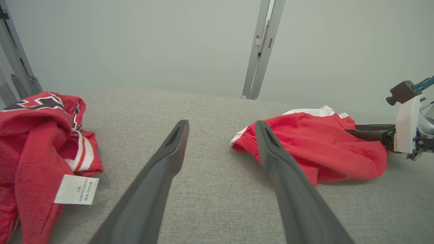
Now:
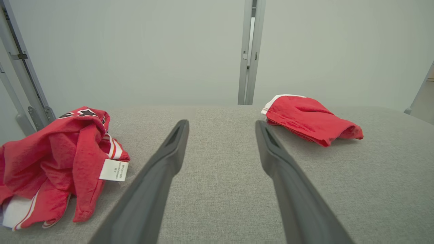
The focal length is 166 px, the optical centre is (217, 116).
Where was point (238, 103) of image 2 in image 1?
[243, 93]
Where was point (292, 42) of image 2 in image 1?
[313, 31]
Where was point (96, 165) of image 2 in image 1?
[50, 184]
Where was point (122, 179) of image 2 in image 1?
[89, 201]
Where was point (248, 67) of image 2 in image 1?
[259, 54]
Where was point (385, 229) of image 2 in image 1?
out of view
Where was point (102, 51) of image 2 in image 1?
[93, 17]
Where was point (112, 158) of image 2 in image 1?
[77, 169]
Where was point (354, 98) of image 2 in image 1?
[367, 102]
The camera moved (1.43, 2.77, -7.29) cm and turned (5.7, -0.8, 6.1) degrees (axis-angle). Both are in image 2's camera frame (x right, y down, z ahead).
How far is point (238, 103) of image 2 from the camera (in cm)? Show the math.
In image 1: (243, 93)
Lens distortion: small
With the camera's turn undone = (243, 93) rotated by (-5.7, 0.8, -6.1) degrees = (243, 107)
Parallax in x = 243 − 238 = 5 px, too small to triangulate
Estimated depth ≈ 84.5 cm
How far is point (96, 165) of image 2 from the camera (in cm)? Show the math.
In image 1: (50, 184)
Lens distortion: too large to triangulate
Estimated depth ≈ 20.8 cm
